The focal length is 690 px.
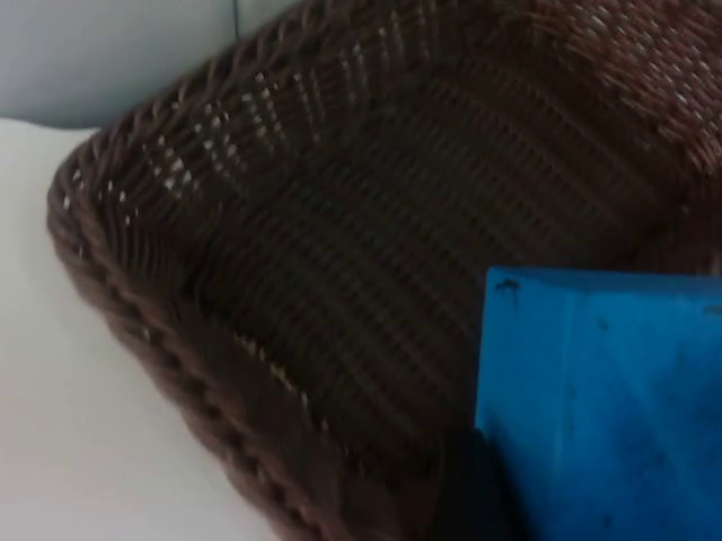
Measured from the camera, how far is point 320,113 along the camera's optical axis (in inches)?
11.78

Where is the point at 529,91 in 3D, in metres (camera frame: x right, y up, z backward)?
(0.081, 0.094, -0.341)

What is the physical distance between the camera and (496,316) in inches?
4.75

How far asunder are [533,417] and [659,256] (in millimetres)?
237

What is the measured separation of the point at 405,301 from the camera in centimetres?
29.3

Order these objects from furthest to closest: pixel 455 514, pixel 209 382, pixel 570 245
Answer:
1. pixel 570 245
2. pixel 209 382
3. pixel 455 514

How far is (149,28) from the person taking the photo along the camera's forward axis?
0.321 meters

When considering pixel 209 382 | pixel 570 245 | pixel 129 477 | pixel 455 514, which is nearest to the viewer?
pixel 455 514

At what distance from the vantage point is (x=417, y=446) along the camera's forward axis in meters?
0.272

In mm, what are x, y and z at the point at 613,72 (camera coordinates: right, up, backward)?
(123, 104, -345)

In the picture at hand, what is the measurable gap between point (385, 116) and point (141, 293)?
154 millimetres

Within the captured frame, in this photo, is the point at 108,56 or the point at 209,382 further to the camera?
the point at 108,56

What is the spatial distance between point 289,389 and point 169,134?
0.106m

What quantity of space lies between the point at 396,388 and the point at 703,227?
15.5cm

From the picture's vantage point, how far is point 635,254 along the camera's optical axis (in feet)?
1.041

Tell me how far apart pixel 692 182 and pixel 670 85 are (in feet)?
0.155

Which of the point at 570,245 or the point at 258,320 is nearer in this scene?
the point at 258,320

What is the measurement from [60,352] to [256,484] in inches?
4.82

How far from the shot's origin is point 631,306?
0.088 m

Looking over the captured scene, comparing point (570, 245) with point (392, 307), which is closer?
point (392, 307)

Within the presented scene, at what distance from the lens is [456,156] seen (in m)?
0.324

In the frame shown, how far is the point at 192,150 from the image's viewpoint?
10.28 inches

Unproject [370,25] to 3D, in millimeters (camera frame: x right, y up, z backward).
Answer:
(2, 107, -287)
